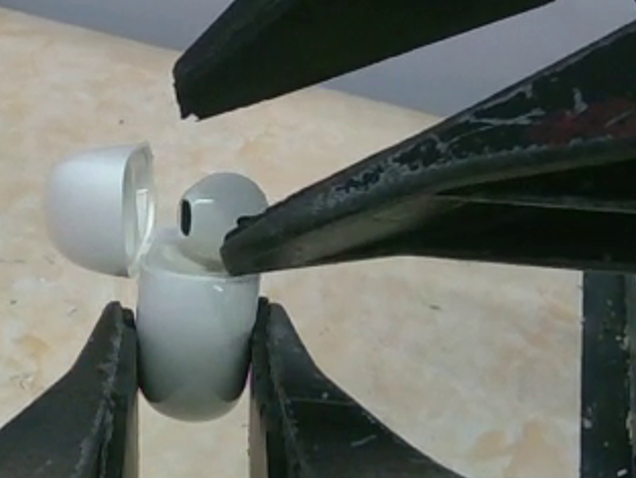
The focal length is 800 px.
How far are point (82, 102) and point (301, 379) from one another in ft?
1.922

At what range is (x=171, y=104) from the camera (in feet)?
2.190

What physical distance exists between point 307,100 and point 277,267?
2.013 ft

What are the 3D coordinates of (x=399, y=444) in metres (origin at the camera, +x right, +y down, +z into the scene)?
(0.008, 0.022, 0.087)

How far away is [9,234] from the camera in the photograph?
0.476 metres

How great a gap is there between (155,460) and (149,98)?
390 mm

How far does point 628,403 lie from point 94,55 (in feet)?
1.744

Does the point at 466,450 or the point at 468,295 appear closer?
the point at 466,450

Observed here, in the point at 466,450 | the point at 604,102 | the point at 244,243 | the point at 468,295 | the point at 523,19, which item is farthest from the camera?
the point at 523,19

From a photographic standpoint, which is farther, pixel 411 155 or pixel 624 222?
pixel 624 222

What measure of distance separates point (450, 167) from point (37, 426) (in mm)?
56

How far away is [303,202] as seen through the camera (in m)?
0.110

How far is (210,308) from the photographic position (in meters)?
0.123

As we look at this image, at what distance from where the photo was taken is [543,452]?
16.33 inches

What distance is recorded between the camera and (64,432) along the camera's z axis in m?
0.085

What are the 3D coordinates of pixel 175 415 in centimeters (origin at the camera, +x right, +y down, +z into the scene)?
(-2.4, 3.0, 13.2)

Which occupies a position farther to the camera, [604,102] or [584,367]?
[584,367]

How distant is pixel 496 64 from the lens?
29.19 inches

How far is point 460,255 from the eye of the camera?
126mm

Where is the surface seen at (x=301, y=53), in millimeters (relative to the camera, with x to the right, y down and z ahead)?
(-3, -28, 123)

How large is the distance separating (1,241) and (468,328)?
287 millimetres

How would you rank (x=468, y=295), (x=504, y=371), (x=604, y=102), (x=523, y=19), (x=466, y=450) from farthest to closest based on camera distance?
1. (x=523, y=19)
2. (x=468, y=295)
3. (x=504, y=371)
4. (x=466, y=450)
5. (x=604, y=102)

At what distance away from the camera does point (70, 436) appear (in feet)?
0.273
